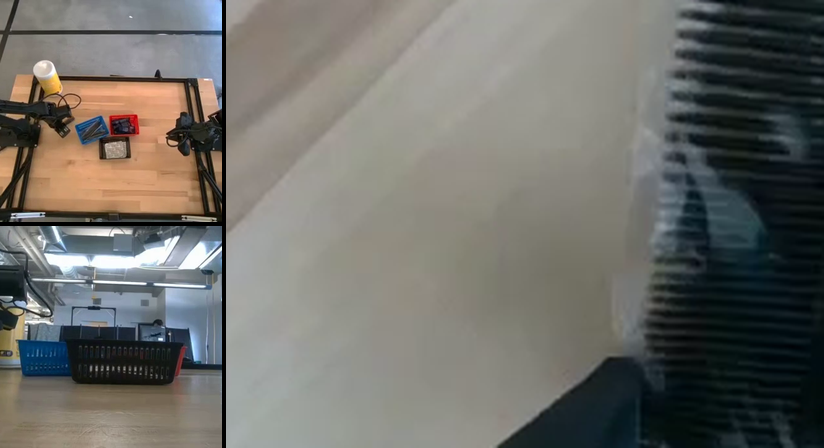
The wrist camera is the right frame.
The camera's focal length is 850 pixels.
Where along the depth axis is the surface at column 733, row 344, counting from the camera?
about 90 millimetres
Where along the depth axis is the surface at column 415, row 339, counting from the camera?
about 100 millimetres
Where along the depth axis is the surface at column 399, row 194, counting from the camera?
about 96 millimetres
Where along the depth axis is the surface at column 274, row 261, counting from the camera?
about 101 millimetres
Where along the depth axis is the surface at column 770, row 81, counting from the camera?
about 83 millimetres
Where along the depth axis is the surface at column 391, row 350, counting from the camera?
about 101 millimetres
